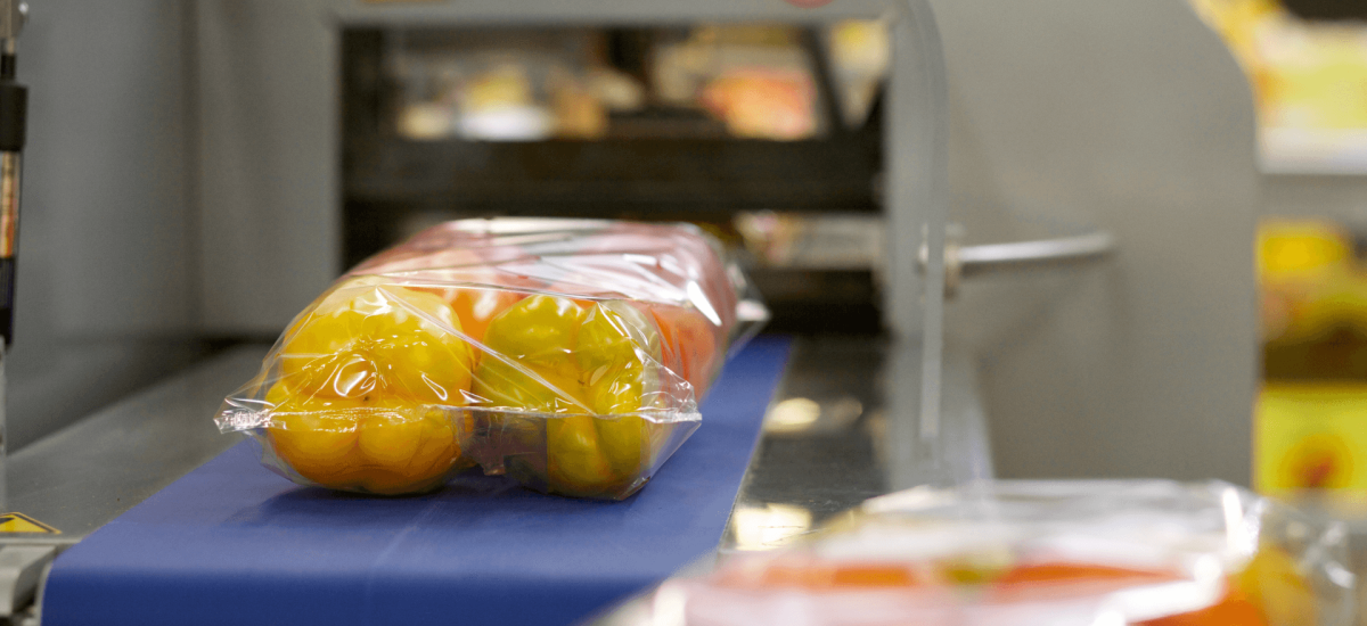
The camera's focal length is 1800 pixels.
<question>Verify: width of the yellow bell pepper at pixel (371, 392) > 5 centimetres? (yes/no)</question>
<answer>yes</answer>
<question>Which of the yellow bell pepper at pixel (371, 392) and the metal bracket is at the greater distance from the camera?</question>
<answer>Between the yellow bell pepper at pixel (371, 392) and the metal bracket, the one lying at greater depth is the metal bracket.</answer>
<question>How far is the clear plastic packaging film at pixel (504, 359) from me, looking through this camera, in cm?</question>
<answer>The camera's distance to the clear plastic packaging film at pixel (504, 359) comes out to 70 centimetres.</answer>
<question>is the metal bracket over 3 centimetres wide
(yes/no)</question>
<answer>no</answer>
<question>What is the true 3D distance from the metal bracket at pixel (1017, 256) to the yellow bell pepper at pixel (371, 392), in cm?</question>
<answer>The estimated distance from the yellow bell pepper at pixel (371, 392) to the metal bracket at pixel (1017, 256) is 45 centimetres.</answer>
